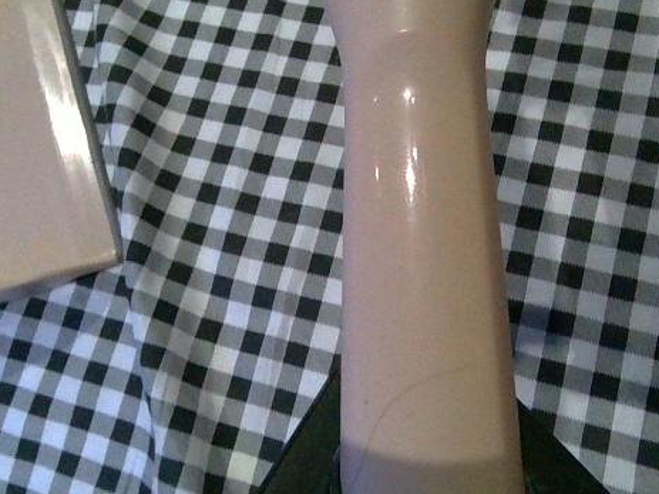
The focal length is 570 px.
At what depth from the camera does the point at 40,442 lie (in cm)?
26.8

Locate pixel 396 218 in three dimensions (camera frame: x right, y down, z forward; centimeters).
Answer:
(0.9, -0.4, 7.8)

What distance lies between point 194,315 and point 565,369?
0.164 m

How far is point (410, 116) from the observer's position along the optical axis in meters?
0.082

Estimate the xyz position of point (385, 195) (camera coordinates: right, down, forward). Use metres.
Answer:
(0.008, -0.007, 0.080)

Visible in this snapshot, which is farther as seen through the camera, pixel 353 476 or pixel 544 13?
pixel 544 13

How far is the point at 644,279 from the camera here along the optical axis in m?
0.227

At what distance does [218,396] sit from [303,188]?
0.101 meters

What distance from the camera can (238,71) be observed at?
0.288 m

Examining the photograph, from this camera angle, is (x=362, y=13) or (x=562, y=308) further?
(x=562, y=308)

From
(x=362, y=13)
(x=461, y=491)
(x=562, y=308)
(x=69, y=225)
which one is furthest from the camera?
(x=69, y=225)

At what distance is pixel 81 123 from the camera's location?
0.300 m

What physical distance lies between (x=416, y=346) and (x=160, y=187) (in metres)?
0.233

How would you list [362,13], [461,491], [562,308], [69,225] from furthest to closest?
[69,225] → [562,308] → [362,13] → [461,491]

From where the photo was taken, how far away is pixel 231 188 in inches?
10.80

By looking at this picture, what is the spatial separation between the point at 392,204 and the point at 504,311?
2.2cm

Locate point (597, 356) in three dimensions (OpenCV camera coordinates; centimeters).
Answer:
(10.9, 4.5, 22.4)

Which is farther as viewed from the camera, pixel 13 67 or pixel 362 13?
pixel 13 67

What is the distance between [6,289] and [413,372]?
26.2 centimetres

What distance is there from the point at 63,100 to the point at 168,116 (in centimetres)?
6.3

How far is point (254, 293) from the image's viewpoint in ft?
0.853

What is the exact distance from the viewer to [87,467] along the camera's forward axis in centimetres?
26.0

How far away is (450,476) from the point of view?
67 mm
